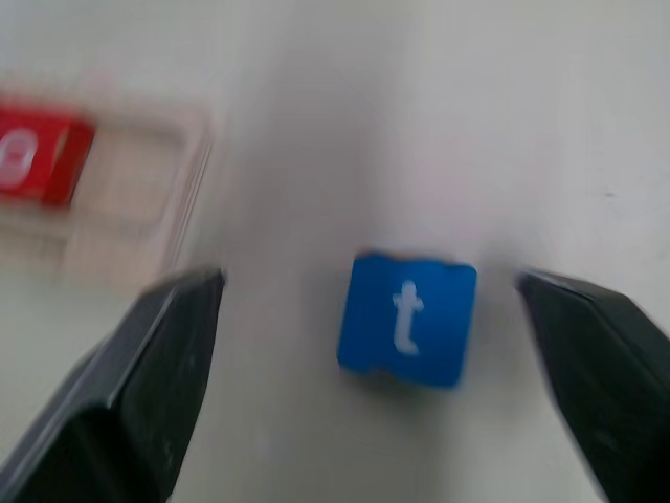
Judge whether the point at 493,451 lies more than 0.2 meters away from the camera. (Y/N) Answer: N
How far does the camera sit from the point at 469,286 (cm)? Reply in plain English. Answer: The distance between the lens and the point at 469,286 is 9.8 centimeters.
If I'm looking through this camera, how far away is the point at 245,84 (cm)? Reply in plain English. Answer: The camera sees the point at 245,84 at a depth of 12.9 centimeters.
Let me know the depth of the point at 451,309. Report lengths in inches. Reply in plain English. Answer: The estimated depth of the point at 451,309 from the camera is 3.8 inches.
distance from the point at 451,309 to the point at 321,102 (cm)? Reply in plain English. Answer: The real-world distance between the point at 451,309 and the point at 321,102 is approximately 7.3 centimeters.
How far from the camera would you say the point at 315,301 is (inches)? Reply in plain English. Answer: Looking through the camera, the point at 315,301 is about 4.4 inches away.
